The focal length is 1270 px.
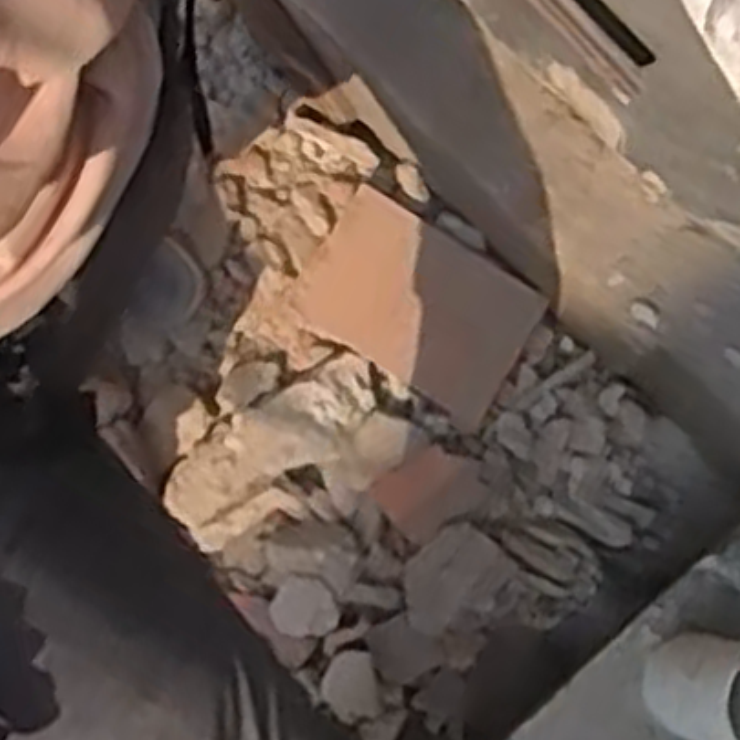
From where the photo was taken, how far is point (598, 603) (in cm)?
137.9

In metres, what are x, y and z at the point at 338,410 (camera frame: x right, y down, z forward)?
(-0.034, 0.040, 1.392)

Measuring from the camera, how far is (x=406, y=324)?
140.5 centimetres

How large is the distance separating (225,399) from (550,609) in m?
0.41

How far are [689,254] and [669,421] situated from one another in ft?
0.80

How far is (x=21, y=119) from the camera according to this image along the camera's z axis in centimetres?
40.7

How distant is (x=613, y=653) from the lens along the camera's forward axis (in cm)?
122.5

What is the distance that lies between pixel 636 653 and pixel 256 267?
55.5 centimetres

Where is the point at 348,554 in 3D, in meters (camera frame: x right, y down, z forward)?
(-0.024, 0.194, 1.410)

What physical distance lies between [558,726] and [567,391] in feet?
1.19

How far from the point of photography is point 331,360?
1398mm

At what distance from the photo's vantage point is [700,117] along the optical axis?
1.07 meters

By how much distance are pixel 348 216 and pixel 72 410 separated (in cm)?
79.3

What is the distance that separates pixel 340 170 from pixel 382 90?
0.17m

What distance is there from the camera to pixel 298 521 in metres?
1.42

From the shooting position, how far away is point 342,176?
1.44 m

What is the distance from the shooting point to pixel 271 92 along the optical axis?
1432mm

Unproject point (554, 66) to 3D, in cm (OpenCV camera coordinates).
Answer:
(18.4, -30.1, 123.6)
